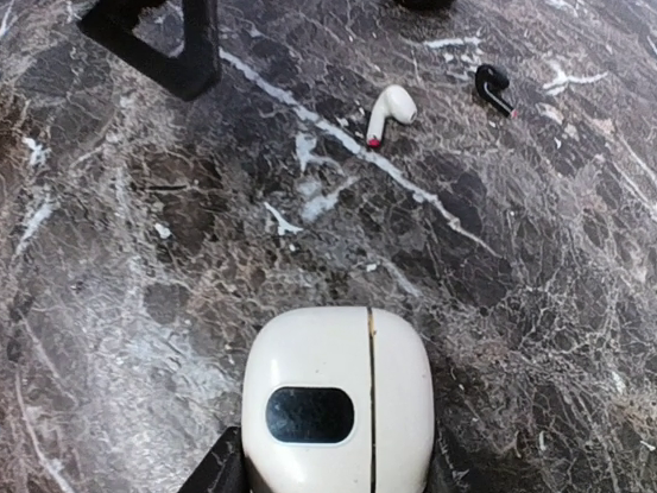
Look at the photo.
Q1. More than 10 cm between the camera and the point at (231, 100)? Write 1 for yes and 0 for no.
A1. 1

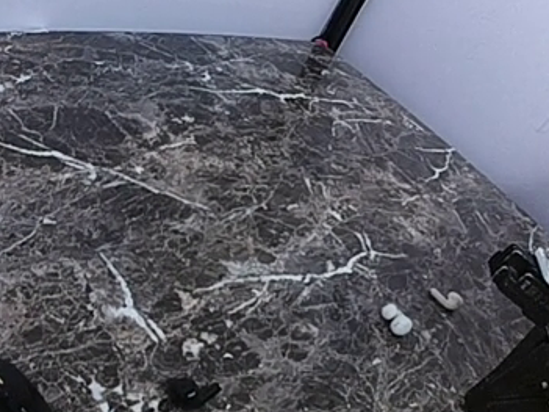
Q2. More than 80 cm between the camera and the point at (158, 295)? Write 1 for yes and 0 for no.
A2. 0

